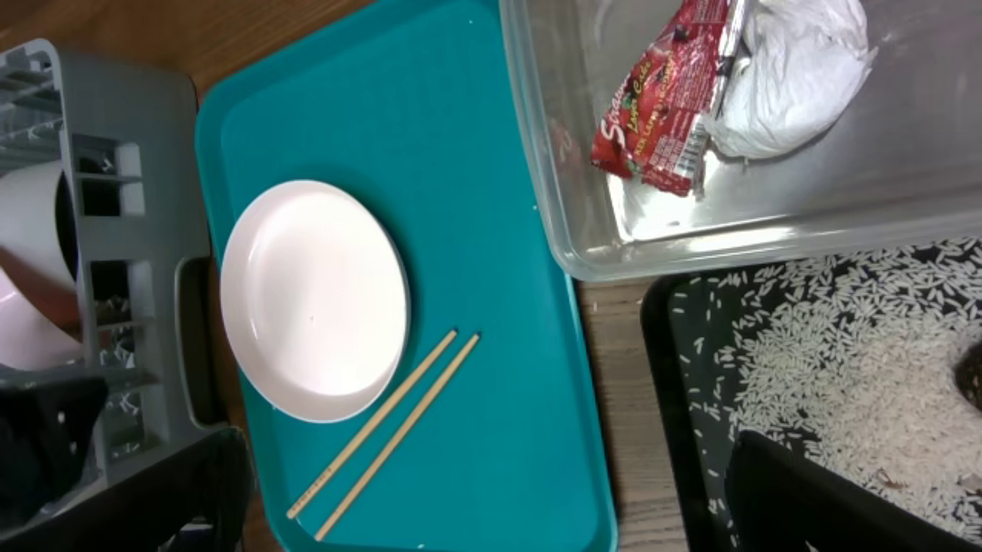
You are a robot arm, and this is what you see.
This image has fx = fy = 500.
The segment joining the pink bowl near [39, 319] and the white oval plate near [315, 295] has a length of 7.3 in.
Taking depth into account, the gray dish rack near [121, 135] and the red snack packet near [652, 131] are 15.7 in apart.
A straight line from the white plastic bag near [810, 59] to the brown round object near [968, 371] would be 6.6 in long.
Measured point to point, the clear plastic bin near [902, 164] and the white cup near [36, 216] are 21.1 in apart.
